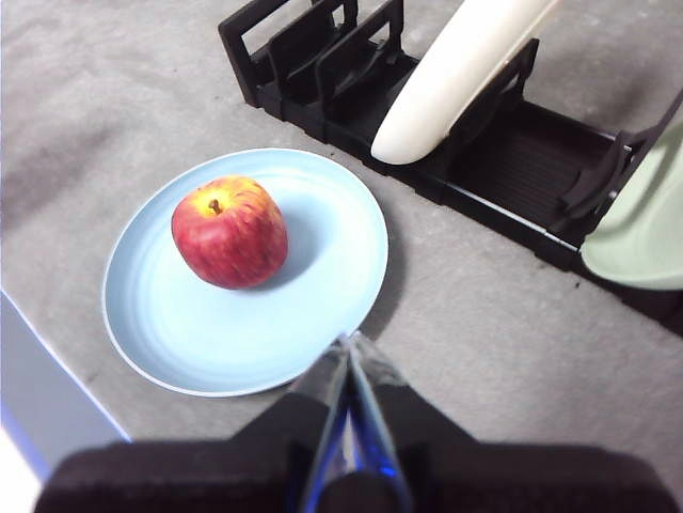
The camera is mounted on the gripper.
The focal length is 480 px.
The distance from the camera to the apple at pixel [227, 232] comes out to 28.7 cm.
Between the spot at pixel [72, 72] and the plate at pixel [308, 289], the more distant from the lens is the spot at pixel [72, 72].
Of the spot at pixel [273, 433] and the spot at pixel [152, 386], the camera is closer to the spot at pixel [273, 433].
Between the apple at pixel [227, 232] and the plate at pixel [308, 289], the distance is 7.4 cm.
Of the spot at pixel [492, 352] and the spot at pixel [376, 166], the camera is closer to the spot at pixel [492, 352].
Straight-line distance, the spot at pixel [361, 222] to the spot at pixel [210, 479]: 30.3 cm.
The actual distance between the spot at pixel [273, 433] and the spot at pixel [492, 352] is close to 24.3 cm.
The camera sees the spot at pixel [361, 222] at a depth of 35.1 cm.
